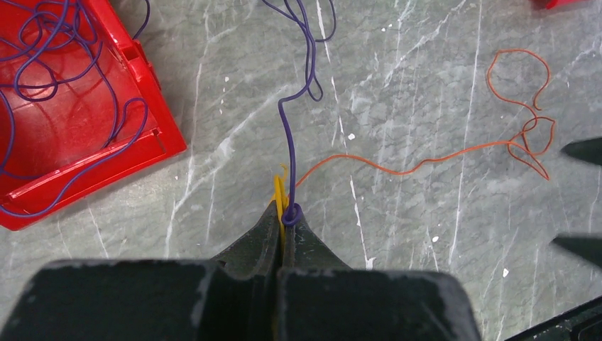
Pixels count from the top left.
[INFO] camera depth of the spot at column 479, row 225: 34 cm.
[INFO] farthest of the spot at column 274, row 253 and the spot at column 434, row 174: The spot at column 434, row 174.
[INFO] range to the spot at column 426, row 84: 33 cm.
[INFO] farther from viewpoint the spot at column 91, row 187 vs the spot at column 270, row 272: The spot at column 91, row 187.
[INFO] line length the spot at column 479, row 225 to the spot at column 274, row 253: 33 cm.
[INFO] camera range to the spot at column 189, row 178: 25 cm.
